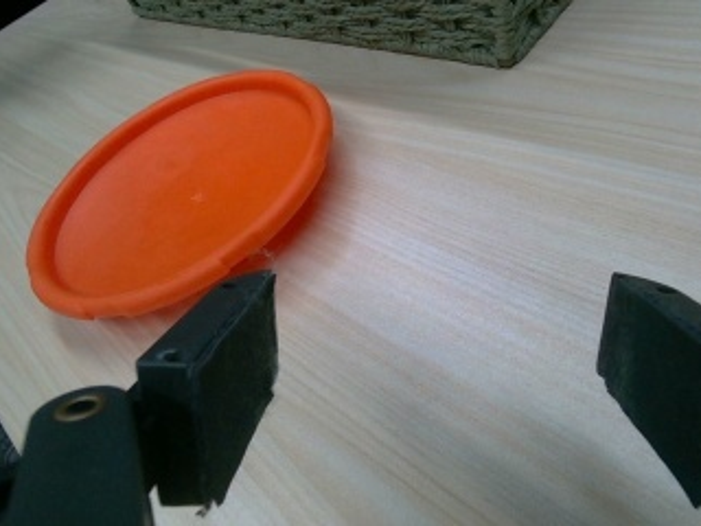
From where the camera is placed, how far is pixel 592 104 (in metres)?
0.188

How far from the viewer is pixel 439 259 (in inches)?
6.68

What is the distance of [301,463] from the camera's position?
0.144 metres

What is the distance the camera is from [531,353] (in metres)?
0.138

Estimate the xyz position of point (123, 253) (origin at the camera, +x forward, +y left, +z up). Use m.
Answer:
(0.222, 0.101, 0.004)

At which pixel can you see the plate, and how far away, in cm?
(185,185), 24.5 cm

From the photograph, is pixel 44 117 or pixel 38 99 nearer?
pixel 44 117

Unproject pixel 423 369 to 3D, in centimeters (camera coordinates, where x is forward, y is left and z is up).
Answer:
(14.7, -2.3, -3.3)

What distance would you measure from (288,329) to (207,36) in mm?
287

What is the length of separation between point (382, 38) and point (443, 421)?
210mm

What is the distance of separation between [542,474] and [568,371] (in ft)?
0.097

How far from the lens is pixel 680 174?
15.4cm

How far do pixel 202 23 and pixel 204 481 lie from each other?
0.388 m

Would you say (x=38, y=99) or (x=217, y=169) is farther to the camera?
(x=38, y=99)

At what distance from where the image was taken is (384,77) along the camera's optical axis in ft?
0.829

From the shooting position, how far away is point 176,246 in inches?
8.57

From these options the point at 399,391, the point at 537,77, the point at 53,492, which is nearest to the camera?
the point at 53,492

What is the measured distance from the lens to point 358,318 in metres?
0.167
